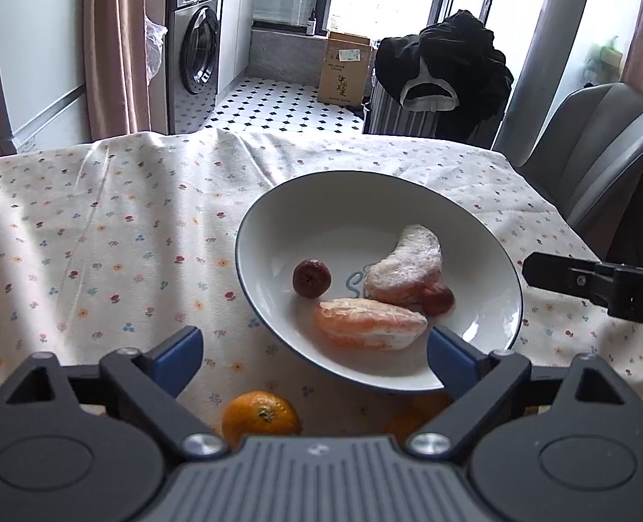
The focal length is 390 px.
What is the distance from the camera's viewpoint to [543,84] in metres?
1.033

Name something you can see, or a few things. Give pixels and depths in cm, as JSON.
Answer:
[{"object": "white bowl", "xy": [270, 214], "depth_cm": 28.6}, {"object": "dark red date", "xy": [312, 278], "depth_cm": 25.8}, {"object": "small red fruit", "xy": [438, 299], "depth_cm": 26.3}, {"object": "pale wrapped segment", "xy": [406, 266], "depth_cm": 28.2}, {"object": "whole orange", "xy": [259, 415], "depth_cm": 17.7}, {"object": "grey chair", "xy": [599, 151], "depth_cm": 88.0}]

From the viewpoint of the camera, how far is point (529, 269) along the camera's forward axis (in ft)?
0.604

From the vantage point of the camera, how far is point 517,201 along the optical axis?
0.427 meters

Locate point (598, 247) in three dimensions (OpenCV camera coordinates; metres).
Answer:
(0.959, -0.030, 1.094)

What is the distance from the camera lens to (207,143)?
40.5cm

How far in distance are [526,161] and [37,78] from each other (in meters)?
1.484

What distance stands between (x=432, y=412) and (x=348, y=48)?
2367mm

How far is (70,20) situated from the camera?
0.711 m

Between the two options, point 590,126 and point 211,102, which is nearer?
point 590,126

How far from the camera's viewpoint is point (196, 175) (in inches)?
13.92

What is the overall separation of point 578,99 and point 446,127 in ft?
1.527

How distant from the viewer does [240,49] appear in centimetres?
224.5

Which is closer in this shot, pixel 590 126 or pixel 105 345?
pixel 105 345

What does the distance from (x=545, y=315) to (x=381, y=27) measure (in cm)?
272.8

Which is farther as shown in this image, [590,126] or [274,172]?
[590,126]

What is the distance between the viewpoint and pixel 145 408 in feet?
0.225

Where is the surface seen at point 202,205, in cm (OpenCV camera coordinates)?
(-10.6, -4.9, 33.2)
